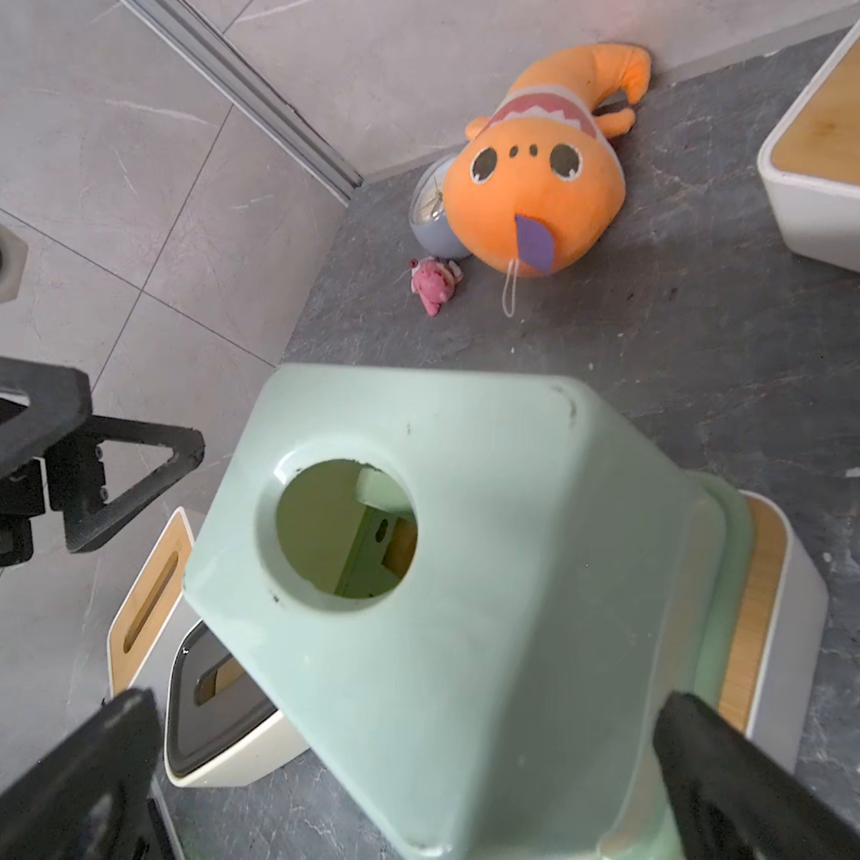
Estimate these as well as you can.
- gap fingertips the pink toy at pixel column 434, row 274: 16 inches.
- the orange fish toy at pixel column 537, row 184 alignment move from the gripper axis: Right 3 inches; up 3 inches.
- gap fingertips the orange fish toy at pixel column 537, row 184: 12 inches.
